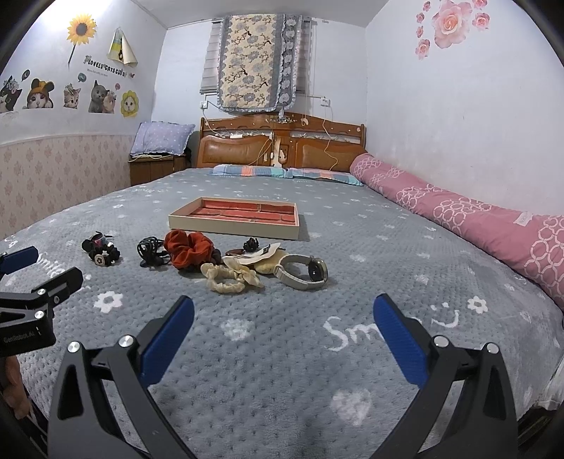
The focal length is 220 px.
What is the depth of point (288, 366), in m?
0.18
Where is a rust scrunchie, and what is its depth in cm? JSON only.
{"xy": [190, 249], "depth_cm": 32.6}
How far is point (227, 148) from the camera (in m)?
2.04
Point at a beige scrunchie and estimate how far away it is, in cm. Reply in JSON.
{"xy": [235, 271], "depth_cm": 30.5}
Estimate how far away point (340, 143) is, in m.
2.09
